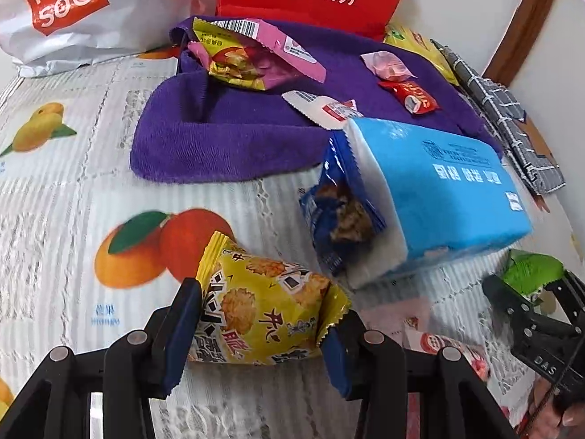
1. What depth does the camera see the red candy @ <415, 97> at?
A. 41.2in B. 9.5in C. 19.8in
B
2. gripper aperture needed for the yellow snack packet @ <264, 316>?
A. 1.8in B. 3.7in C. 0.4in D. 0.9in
A
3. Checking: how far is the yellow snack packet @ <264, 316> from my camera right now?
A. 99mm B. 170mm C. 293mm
A
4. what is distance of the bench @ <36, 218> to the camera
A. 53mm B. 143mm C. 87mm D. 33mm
B
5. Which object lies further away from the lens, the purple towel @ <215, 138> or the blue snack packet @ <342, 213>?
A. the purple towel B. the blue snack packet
A
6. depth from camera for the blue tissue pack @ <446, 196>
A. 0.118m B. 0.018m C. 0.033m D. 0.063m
A
